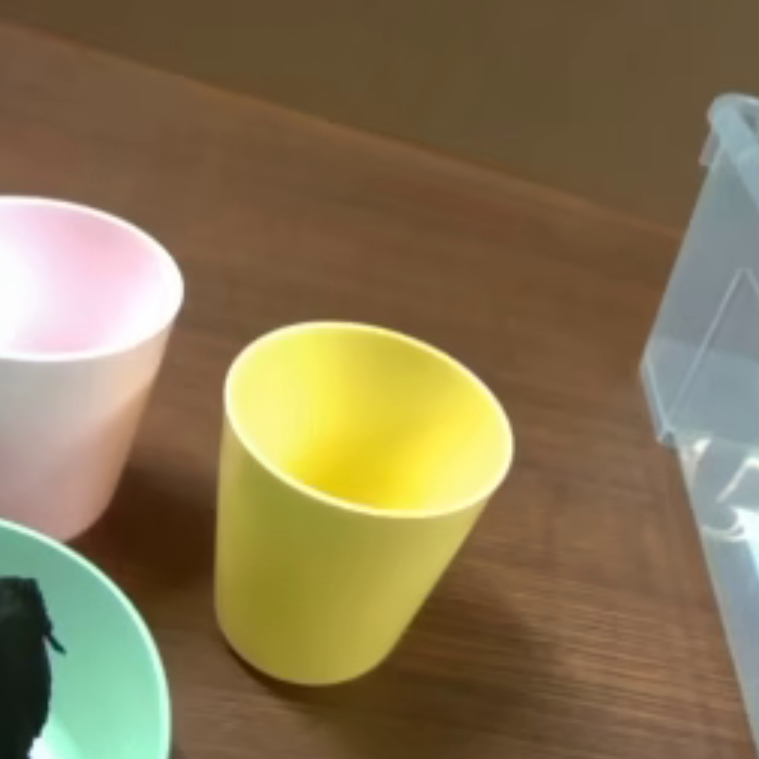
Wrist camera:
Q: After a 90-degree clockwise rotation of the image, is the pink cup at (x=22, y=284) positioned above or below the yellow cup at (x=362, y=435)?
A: above
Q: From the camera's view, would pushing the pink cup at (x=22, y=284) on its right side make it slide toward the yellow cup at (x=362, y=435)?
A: no
